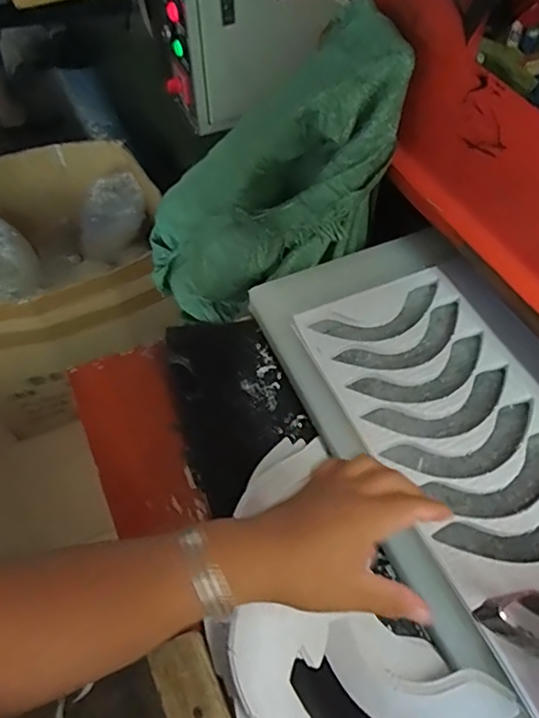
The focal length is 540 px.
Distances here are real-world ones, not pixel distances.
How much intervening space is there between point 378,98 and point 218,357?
31.7cm

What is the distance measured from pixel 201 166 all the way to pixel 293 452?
54.3 centimetres

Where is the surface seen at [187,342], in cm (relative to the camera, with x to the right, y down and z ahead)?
(-8.8, -1.8, 58.2)

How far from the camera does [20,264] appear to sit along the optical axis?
1.525 m

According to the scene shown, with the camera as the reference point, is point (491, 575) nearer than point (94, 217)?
Yes

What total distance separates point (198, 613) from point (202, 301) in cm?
60.4

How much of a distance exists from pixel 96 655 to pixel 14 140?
244.3 cm

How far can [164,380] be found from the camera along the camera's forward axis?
1.843 ft

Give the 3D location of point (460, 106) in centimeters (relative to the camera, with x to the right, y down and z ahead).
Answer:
(18.8, -24.8, 53.2)

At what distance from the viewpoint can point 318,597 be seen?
1.099 feet

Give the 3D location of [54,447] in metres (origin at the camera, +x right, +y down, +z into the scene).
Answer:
(-0.649, 0.267, 1.635)

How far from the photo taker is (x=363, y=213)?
0.677m

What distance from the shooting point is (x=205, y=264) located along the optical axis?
77.2 centimetres

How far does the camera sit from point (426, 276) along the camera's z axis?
0.632 metres

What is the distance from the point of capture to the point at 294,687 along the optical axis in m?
0.418

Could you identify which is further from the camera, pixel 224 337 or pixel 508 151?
pixel 224 337

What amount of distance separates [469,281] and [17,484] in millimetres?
1510

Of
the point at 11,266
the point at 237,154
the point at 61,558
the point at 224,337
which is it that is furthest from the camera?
the point at 11,266

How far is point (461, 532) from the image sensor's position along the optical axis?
47.5 cm

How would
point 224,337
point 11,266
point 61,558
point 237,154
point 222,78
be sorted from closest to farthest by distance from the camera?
point 61,558 → point 224,337 → point 237,154 → point 222,78 → point 11,266

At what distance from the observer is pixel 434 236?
678 mm

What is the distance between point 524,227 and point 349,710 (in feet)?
1.487

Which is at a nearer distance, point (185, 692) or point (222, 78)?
point (185, 692)
